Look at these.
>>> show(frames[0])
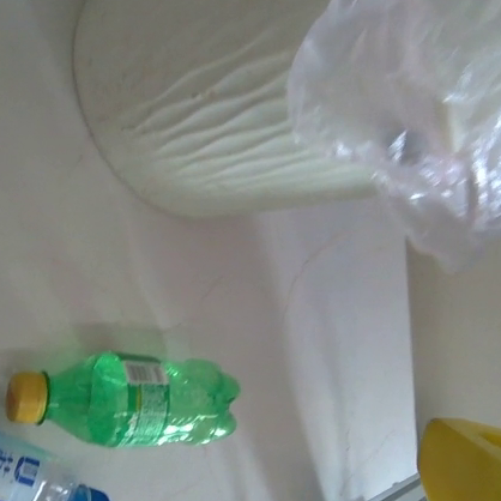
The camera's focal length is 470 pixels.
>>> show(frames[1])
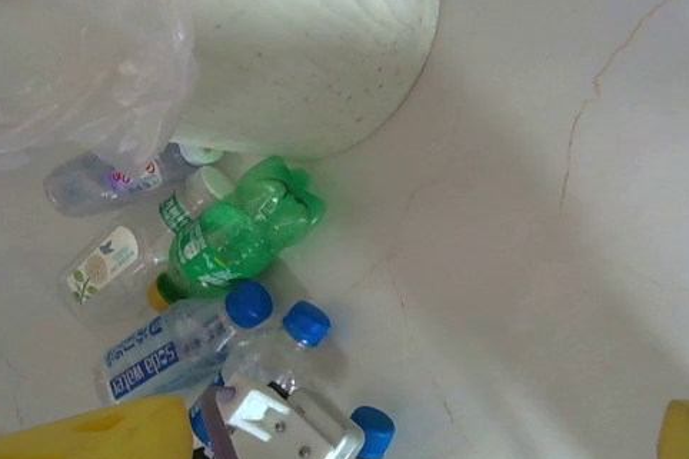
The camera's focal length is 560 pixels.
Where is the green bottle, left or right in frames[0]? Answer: left
